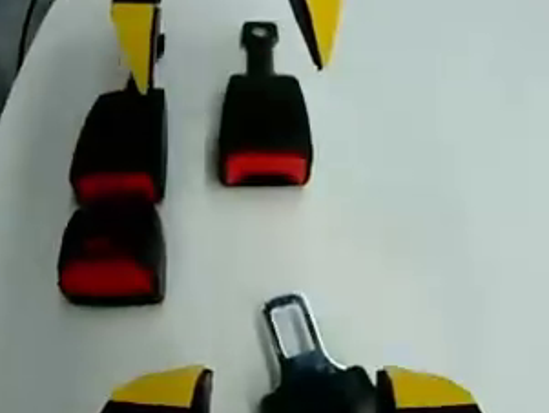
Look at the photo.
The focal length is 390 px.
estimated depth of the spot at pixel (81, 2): 31.2 centimeters
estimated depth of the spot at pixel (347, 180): 23.3 centimeters
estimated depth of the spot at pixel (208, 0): 31.8 centimeters
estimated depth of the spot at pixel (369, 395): 15.1 centimeters
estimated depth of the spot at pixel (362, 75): 28.2 centimeters
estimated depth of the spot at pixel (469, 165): 24.8 centimeters
